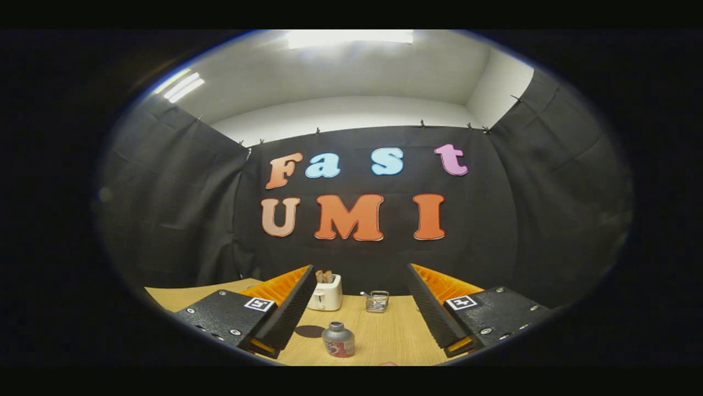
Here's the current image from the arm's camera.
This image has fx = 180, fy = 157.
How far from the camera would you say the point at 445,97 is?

The depth is 1781 mm.

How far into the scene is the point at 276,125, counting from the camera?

It's 1768 mm away.

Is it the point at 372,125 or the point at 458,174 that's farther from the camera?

The point at 372,125 is the more distant one.

